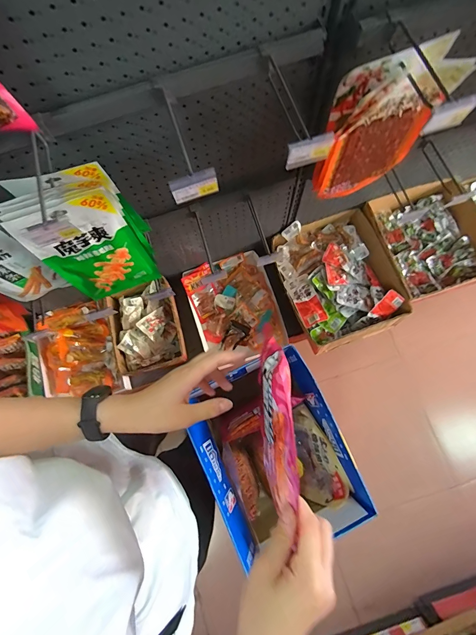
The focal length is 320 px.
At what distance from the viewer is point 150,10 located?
0.414 metres

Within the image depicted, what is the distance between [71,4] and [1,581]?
0.572 m

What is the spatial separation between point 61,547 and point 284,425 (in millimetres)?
207

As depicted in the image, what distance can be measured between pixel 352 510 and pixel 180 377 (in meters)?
0.422

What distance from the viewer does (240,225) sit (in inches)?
39.38

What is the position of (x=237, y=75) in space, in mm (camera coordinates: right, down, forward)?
(0, -378, 507)

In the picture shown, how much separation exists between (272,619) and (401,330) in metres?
1.188

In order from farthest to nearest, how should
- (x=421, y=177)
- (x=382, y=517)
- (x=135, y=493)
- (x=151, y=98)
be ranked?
1. (x=382, y=517)
2. (x=421, y=177)
3. (x=151, y=98)
4. (x=135, y=493)

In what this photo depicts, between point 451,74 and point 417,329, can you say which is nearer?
point 451,74

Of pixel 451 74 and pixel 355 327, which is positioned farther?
pixel 355 327

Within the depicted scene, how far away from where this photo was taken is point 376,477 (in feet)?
4.038

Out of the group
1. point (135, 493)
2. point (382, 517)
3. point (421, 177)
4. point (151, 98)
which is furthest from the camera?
point (382, 517)

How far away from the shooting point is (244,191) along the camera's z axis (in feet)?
2.673

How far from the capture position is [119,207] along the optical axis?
523 mm

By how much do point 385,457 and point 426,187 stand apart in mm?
995

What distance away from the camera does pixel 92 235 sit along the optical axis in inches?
20.59

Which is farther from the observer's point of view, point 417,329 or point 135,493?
point 417,329

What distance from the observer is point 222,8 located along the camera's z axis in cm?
43.7

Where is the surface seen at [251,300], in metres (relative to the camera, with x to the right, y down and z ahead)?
(0.047, -0.061, 1.138)

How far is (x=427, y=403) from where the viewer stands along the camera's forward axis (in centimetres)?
123.0

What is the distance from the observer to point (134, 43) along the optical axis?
0.443m

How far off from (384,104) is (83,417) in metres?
0.641

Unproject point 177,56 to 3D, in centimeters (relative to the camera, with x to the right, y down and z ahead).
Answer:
(-8.8, -38.1, 47.4)
